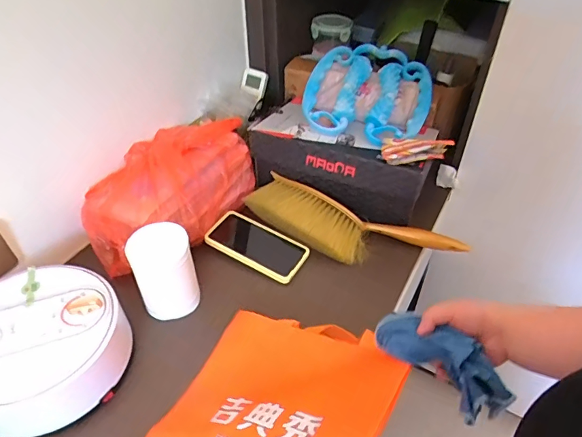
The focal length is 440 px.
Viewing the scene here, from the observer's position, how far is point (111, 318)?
0.58 meters

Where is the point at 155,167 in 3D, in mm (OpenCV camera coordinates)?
(-214, -81, 721)

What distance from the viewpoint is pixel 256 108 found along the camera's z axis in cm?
91.5

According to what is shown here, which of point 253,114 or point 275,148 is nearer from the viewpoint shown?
point 275,148

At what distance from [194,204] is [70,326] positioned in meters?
0.26

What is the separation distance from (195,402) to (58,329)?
18.7cm

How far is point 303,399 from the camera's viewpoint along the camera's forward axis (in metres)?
0.51

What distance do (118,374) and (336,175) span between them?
1.467ft

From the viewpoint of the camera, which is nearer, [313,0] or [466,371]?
[466,371]

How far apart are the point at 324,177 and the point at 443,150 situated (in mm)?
209

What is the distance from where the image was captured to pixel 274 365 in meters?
0.58

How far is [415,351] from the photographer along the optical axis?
48.8 centimetres

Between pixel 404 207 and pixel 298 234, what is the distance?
0.20m

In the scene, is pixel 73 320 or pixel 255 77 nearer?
pixel 73 320

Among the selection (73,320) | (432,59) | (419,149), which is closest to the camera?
(73,320)

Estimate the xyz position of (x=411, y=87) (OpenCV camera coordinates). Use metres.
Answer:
(0.230, -0.250, 0.830)

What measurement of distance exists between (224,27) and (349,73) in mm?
324

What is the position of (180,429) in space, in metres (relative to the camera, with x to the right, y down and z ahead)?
(-0.128, 0.245, 0.525)

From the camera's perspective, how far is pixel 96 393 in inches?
22.27

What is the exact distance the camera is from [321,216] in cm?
76.6

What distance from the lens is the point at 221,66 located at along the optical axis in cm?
104.0

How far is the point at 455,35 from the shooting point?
40.42 inches

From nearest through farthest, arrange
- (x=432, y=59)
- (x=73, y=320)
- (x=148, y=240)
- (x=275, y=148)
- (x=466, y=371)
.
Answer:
(x=466, y=371) < (x=73, y=320) < (x=148, y=240) < (x=275, y=148) < (x=432, y=59)
